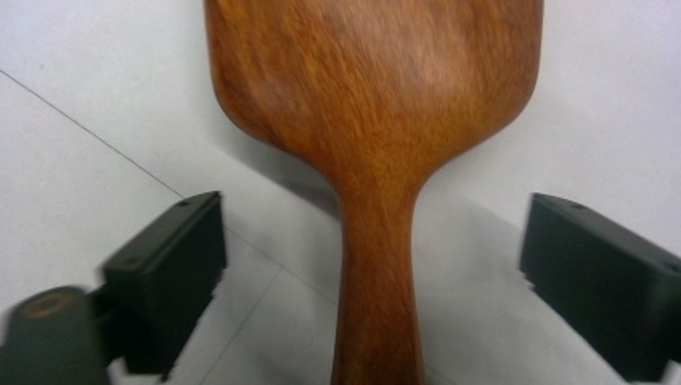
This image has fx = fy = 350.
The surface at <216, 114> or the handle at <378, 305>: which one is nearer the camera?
The handle at <378, 305>
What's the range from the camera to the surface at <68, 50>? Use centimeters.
Approximately 11.9 centimeters
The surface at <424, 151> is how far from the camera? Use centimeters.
Approximately 7.4 centimeters
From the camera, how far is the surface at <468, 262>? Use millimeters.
Approximately 111 millimeters
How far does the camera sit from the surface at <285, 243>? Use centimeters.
Approximately 11.2 centimeters
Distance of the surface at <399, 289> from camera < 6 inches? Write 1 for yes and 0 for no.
1
